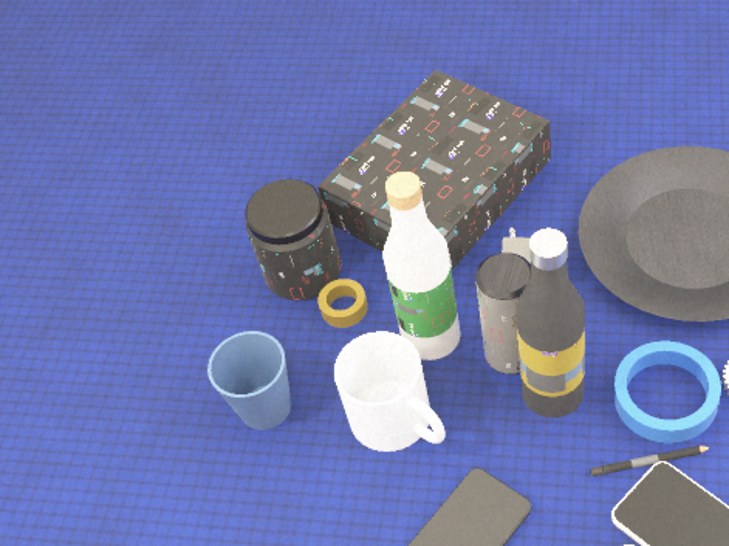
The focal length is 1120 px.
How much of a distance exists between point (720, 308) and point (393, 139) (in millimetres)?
392

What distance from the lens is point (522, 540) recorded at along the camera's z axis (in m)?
0.989

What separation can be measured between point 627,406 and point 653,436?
0.122ft

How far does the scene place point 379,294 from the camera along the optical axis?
1179 millimetres

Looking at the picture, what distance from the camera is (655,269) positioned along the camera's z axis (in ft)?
3.736

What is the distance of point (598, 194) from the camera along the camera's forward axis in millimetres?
1195

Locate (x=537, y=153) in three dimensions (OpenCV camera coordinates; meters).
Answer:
(0.190, -0.131, 1.222)

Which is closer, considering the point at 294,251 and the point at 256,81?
the point at 294,251

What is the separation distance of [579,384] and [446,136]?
331 mm

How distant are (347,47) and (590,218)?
42.3cm

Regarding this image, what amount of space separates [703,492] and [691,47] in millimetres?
592

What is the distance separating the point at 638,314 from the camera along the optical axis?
1.114 m

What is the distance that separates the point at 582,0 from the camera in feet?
4.625

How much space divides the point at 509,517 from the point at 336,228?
0.400 metres

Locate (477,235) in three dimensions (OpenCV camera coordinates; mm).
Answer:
(121, -40, 1194)

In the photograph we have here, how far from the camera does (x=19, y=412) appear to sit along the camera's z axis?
1159 mm

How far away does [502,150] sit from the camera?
3.911ft

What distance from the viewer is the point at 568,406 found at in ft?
3.431

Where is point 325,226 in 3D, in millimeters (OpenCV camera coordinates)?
(-39, -47, 1131)
